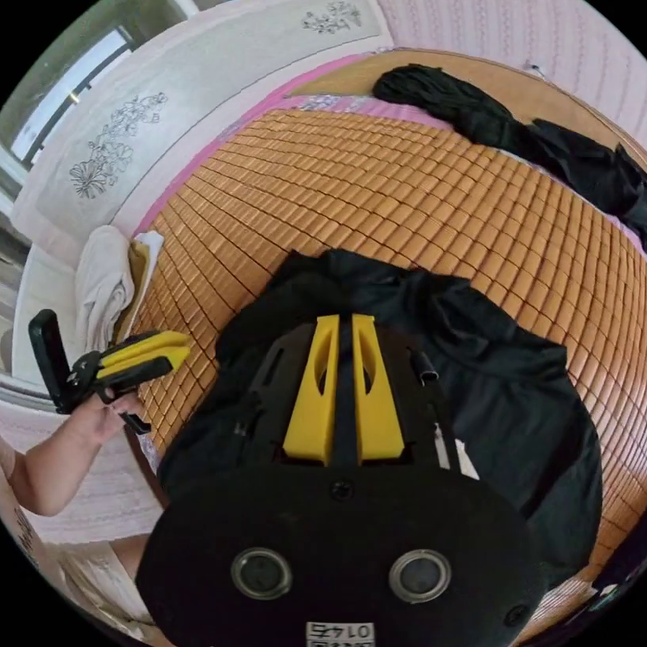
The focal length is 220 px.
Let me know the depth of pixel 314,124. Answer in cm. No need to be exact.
Maybe 46 centimetres.
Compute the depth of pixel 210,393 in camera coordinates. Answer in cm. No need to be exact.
It's about 31 centimetres away.
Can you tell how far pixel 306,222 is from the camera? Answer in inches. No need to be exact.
The depth is 14 inches.
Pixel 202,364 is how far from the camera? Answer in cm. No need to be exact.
Around 34 centimetres.
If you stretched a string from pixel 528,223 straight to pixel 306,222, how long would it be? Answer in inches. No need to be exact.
About 14 inches apart.
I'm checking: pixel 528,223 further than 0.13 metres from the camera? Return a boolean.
true
